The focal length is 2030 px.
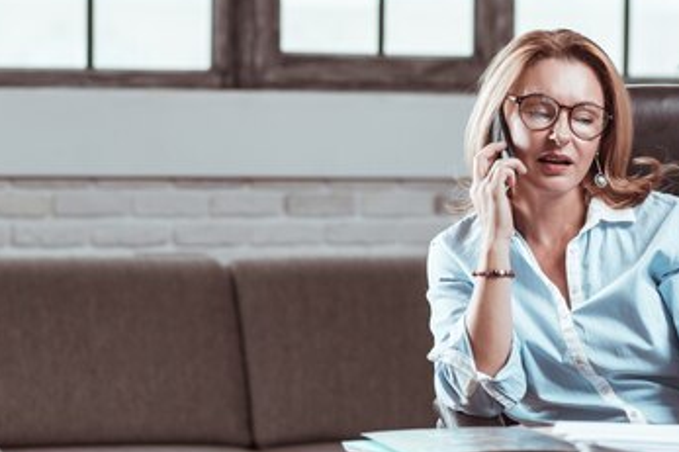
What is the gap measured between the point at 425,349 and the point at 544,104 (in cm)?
194

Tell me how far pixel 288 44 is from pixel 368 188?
0.42 m

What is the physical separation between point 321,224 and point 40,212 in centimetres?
69

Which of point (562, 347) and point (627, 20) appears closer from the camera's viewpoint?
point (562, 347)

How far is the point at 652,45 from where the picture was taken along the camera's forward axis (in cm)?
531

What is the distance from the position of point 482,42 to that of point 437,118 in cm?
27

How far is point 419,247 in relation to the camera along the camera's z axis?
5.01m

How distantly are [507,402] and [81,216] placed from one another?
2357 mm

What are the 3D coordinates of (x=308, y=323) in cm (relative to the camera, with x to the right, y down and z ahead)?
(-7, 22, 448)

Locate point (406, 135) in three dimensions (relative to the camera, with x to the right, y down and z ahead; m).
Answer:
(0.16, -0.22, 4.96)

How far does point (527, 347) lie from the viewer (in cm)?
263

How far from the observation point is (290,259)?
4.56 metres

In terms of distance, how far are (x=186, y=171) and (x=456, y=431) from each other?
265 cm

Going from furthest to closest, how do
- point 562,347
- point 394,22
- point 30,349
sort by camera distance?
point 394,22, point 30,349, point 562,347

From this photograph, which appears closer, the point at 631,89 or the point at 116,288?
the point at 631,89

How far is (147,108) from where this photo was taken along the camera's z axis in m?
4.79

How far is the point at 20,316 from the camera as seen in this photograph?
4326mm

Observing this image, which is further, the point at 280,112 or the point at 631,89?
the point at 280,112

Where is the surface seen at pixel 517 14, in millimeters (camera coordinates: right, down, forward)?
(457, -542, 5213)

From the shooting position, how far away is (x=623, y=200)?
2727mm

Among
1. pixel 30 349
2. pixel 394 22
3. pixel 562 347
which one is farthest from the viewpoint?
pixel 394 22

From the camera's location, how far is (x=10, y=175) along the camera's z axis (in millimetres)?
4698

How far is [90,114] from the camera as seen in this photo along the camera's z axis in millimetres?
4746
